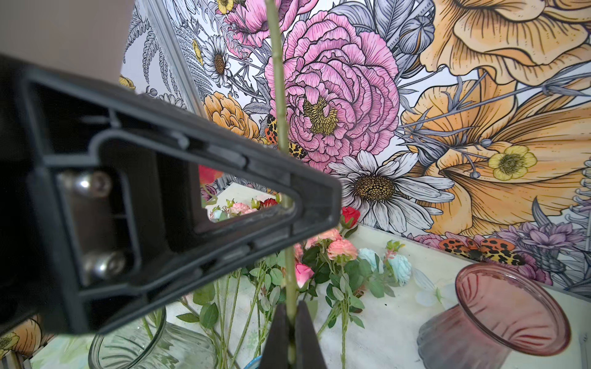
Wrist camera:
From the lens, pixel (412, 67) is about 37.2 cm away.
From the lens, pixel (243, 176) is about 6.1 cm away.
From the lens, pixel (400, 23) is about 34.7 cm away.
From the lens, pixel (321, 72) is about 46.0 cm away.
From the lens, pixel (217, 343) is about 44.4 cm away.
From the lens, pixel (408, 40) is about 35.4 cm away.
